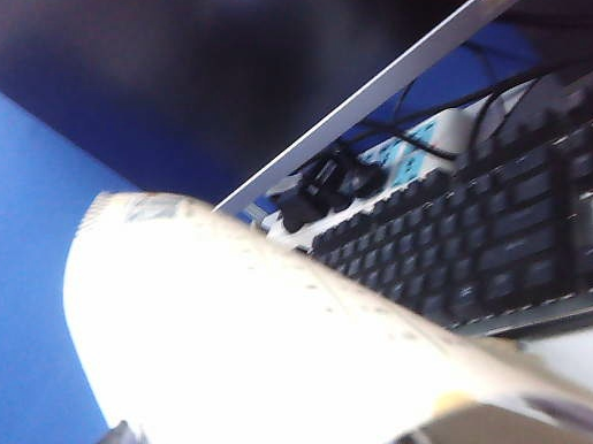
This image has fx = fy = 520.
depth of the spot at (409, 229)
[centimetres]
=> 38.3
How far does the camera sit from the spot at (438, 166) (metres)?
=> 0.430
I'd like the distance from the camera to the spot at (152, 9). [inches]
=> 11.9
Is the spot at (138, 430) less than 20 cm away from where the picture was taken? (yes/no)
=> yes
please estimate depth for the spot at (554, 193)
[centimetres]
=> 28.5
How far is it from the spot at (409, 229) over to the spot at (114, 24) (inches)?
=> 9.4
